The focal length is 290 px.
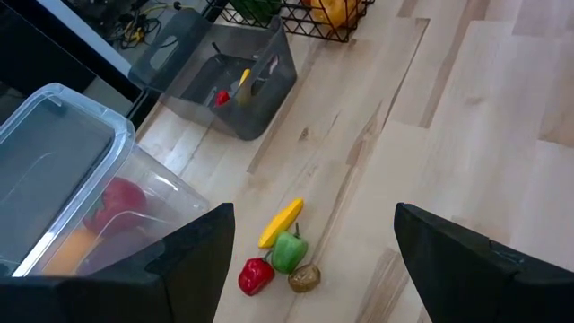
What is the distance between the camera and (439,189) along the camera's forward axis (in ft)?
0.87

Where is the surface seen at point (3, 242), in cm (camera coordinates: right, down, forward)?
(-32.5, 8.9, 32.7)

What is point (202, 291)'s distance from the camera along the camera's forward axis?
0.08 meters

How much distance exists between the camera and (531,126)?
0.26 metres

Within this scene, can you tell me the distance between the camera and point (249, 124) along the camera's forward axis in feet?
1.12

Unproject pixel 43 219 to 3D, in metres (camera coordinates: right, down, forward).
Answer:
(-0.309, 0.069, 0.360)

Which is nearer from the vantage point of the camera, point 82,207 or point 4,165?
point 82,207

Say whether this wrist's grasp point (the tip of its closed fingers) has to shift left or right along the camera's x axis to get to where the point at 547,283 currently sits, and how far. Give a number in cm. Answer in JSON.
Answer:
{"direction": "right", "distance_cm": 3.5}

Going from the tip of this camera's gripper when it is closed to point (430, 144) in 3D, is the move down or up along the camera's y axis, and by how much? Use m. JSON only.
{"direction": "up", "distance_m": 0.038}

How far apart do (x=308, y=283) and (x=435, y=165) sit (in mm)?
163

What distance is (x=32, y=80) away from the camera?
1.84m

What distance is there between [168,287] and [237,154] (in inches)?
12.31

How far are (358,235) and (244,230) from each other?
4.81 inches

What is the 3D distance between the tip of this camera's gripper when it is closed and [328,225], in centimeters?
18.5

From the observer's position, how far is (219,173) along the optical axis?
0.36m

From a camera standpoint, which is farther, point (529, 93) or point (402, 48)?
point (402, 48)

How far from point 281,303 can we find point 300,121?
0.20m

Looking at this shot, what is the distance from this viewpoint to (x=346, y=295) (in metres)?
0.25

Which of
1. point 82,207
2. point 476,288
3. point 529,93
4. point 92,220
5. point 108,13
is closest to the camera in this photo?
point 476,288

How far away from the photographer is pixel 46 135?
31.8 cm

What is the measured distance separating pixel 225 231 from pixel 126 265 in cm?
3.5

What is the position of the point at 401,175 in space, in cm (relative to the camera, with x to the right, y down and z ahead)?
(11.0, 1.1, 28.5)

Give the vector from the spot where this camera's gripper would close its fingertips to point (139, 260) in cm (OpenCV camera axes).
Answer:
(-4.3, 0.2, -4.6)

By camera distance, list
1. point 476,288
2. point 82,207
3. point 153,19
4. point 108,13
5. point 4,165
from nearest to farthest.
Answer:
point 476,288 → point 82,207 → point 4,165 → point 153,19 → point 108,13

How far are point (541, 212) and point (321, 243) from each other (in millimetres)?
183

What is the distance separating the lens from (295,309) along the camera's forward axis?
0.26m

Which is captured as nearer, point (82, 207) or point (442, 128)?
point (82, 207)
